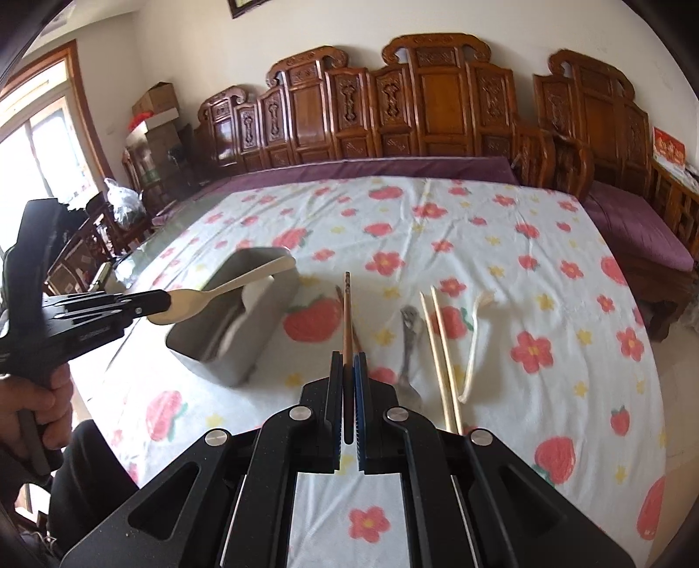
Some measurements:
Q1. Taking 20 centimeters as the threshold, is the cream fork at 474,345 beyond it from the camera? (Y/N)
A1. Y.

Q2. Taking 60 centimeters as the threshold, is the point at 424,151 beyond it from the camera? (Y/N)
A2. Y.

Q3. Taking 20 centimeters as the threshold, is the point at 140,427 beyond it from the camera? (Y/N)
A3. Y.

Q4. Taking 30 centimeters as the threshold, is the point at 476,379 beyond it from the camera? (Y/N)
A4. N.

